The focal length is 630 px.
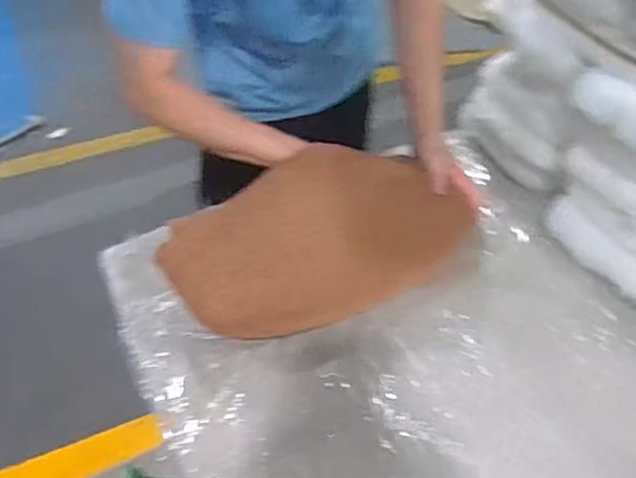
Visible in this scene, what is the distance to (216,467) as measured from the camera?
2.256ft

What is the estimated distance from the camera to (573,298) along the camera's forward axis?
851mm

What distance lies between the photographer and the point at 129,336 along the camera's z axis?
0.818 m

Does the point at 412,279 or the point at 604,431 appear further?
the point at 412,279

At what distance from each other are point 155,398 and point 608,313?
1.922 feet

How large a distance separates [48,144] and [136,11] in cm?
187.7

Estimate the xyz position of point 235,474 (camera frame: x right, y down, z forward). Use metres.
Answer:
(-0.091, 0.257, 0.684)

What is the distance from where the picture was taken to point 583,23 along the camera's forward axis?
81.1 cm

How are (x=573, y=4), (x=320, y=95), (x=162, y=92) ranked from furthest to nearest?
(x=320, y=95), (x=162, y=92), (x=573, y=4)

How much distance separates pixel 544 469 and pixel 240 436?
0.338 meters

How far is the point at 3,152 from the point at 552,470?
2417 millimetres

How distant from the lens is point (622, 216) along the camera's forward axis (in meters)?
0.804

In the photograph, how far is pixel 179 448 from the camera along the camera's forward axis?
701mm

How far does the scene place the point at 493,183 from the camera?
1035 mm

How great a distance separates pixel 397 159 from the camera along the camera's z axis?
0.997 metres

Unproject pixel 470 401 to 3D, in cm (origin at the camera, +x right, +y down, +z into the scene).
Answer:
(18.3, 19.4, 75.1)

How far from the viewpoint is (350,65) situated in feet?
3.724

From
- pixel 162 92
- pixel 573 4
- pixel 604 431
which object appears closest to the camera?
pixel 604 431

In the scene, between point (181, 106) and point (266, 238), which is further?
point (181, 106)

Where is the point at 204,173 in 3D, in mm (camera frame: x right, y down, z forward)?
(-234, -134, 1291)

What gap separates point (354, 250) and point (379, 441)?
0.255 meters

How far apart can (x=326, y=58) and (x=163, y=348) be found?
58.5cm

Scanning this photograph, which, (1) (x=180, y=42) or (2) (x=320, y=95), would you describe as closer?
(1) (x=180, y=42)
